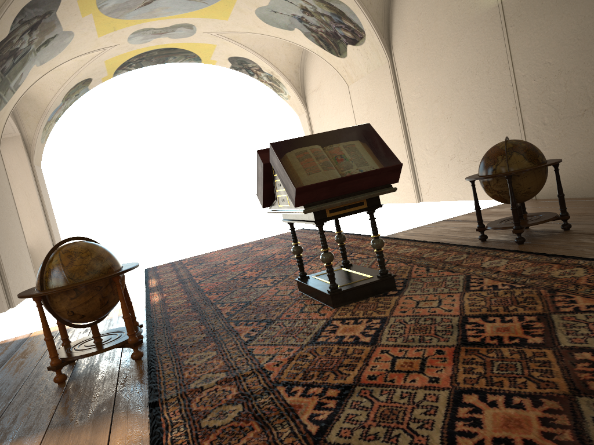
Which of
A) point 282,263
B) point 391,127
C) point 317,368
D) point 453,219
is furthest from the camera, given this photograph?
point 391,127

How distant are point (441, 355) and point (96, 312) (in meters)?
3.62

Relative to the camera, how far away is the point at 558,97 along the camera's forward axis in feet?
31.1

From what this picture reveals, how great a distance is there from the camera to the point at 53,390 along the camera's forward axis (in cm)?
515

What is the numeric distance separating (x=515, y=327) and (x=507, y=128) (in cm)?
815

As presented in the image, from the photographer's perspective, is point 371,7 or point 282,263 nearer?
point 282,263

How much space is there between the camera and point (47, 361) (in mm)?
6364

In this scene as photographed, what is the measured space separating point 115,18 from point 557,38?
12.2 metres

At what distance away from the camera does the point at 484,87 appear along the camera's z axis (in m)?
11.4

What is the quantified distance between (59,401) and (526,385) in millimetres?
4038

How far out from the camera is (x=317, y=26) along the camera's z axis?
1615 cm

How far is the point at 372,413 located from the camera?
125 inches

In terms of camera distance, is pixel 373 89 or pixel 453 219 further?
pixel 373 89

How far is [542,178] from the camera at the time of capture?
6941mm

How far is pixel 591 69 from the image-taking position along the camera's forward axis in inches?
342

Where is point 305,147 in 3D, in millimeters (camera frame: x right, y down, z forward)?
(100, -949, 5714)

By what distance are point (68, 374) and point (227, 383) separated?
2.40 meters

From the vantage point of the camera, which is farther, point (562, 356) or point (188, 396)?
point (188, 396)

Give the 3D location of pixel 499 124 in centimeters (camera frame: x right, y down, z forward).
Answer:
(444, -236, 1126)

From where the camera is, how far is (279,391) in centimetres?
380

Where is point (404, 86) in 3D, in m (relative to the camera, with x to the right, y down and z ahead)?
(3.03, -4.14, 14.54)

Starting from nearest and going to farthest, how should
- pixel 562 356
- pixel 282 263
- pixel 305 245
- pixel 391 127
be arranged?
pixel 562 356 → pixel 282 263 → pixel 305 245 → pixel 391 127

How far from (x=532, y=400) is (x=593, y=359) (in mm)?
639
